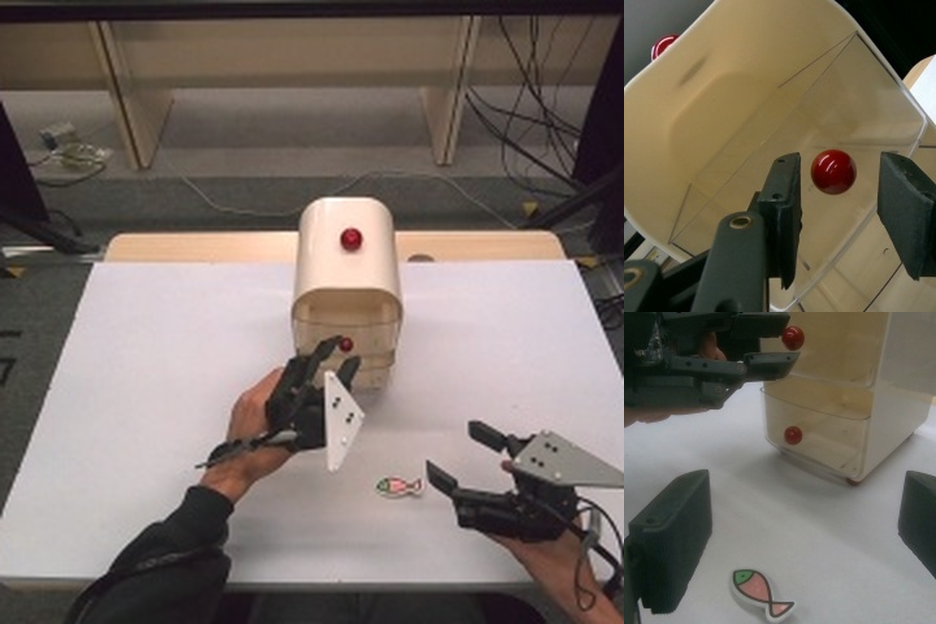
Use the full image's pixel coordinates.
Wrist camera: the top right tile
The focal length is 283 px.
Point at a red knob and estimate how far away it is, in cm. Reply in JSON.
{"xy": [834, 172], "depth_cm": 9.3}
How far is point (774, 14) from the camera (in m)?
0.138
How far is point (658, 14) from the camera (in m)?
3.189
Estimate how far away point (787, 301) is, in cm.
11.9
